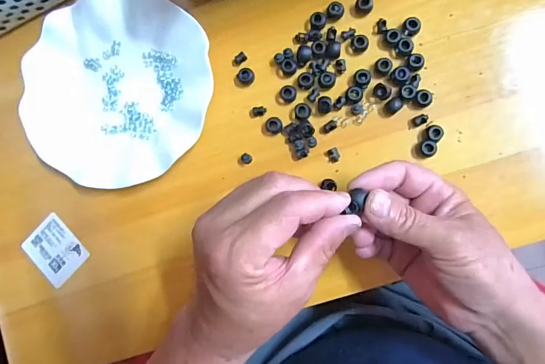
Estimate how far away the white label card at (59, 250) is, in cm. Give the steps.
Edges: (35, 228), (74, 273)
Physical span ~ 5.9 cm
Span in pixels = sqrt((74 - 35)**2 + (273 - 228)**2) = 60 px
Focal length ~ 390 px
Distance = focal length * physical span / span in pixels = 390 * 5.9 / 60 = 38.4 cm
